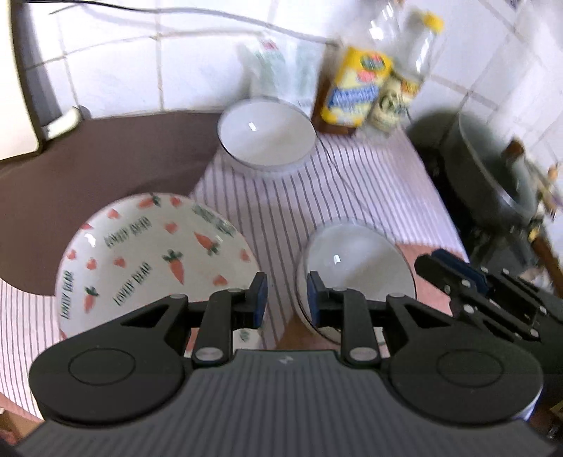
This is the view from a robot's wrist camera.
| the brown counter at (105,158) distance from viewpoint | 30.6 centimetres |
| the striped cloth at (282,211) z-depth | 32.8 centimetres |
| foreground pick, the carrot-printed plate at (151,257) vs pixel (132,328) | pixel (132,328) |
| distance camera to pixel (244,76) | 34.6 centimetres |
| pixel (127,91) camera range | 31.1 centimetres |
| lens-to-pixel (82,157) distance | 29.7 centimetres |
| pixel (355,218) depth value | 34.7 centimetres |
